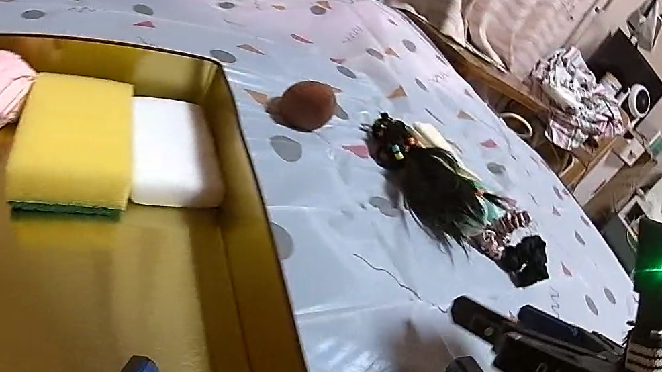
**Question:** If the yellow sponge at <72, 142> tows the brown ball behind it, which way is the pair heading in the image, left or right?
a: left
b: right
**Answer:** a: left

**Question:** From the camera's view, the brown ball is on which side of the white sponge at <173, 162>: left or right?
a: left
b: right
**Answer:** b: right

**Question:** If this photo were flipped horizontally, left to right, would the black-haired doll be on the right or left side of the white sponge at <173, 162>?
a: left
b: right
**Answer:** a: left

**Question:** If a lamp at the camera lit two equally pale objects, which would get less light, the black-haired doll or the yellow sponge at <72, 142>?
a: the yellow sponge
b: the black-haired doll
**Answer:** b: the black-haired doll

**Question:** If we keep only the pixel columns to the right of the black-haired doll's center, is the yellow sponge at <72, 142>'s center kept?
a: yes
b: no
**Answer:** b: no

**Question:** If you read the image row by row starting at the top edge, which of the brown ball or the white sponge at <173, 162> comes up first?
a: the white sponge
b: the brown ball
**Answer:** b: the brown ball

